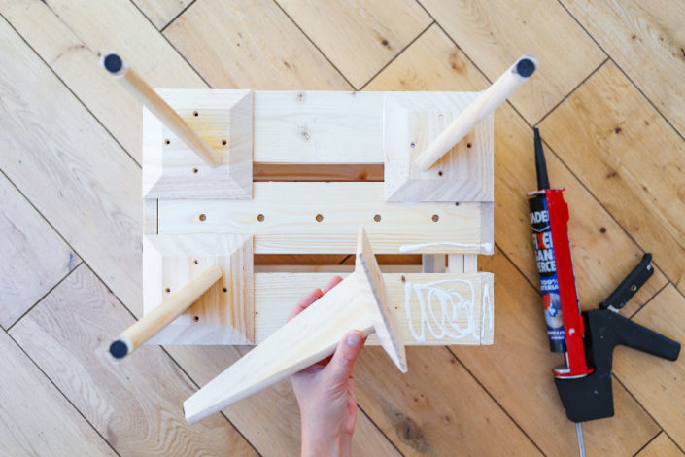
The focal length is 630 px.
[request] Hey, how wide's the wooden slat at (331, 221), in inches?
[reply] Something like 3.3 in.
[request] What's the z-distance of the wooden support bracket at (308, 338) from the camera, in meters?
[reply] Looks like 0.670 m.
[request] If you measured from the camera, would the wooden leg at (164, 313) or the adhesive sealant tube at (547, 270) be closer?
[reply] Should be the wooden leg.
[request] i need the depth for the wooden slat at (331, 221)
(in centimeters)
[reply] About 75.7 cm from the camera.
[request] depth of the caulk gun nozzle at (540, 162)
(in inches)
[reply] The caulk gun nozzle at (540, 162) sits about 33.8 in away.
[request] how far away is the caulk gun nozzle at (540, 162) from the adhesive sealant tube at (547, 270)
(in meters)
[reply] ~0.146 m
